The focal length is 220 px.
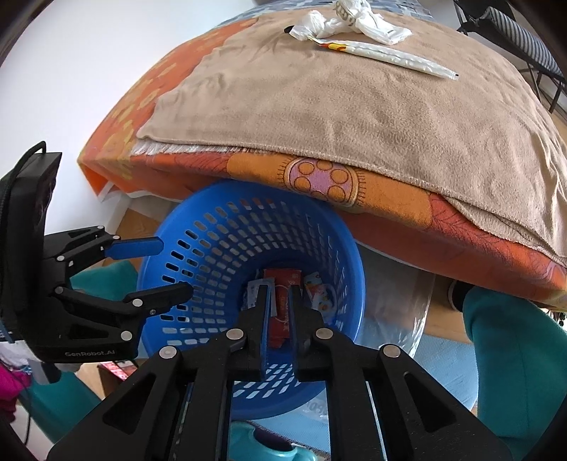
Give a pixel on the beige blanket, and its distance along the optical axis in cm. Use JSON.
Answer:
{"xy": [354, 117], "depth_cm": 14.7}

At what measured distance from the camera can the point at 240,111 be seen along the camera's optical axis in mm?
187

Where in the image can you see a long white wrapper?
[389, 57]

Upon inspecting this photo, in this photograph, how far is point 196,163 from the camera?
18.7 centimetres

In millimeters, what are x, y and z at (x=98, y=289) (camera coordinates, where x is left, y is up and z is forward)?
(344, -103, 299)

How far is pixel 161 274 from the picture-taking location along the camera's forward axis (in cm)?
25.2

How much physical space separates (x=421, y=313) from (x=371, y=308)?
0.336ft

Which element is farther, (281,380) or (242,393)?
(281,380)

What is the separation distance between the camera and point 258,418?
13.4 centimetres

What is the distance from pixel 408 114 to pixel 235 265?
34.7 centimetres

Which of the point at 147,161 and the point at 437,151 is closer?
the point at 437,151

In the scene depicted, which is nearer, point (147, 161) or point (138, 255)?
point (138, 255)

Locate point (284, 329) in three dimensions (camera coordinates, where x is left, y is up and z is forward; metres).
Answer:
(-0.010, -0.172, 0.371)

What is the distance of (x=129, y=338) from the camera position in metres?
0.088

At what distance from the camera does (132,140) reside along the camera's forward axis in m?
0.271

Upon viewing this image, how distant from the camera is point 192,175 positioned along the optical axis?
0.818 feet

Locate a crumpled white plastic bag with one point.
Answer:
(347, 25)

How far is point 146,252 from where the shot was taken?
178 mm

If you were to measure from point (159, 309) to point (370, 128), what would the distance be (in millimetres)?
201

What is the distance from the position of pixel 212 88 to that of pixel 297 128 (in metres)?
0.151
